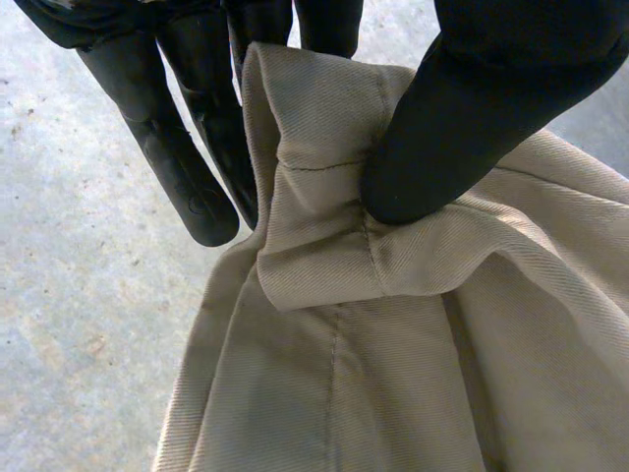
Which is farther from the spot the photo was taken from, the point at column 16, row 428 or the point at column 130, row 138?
the point at column 130, row 138

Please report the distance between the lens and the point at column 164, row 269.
64.3cm

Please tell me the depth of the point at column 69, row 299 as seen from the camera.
59.2cm

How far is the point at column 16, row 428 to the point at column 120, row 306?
20.7cm

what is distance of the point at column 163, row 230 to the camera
65.6cm

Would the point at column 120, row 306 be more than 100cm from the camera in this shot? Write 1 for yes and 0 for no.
0

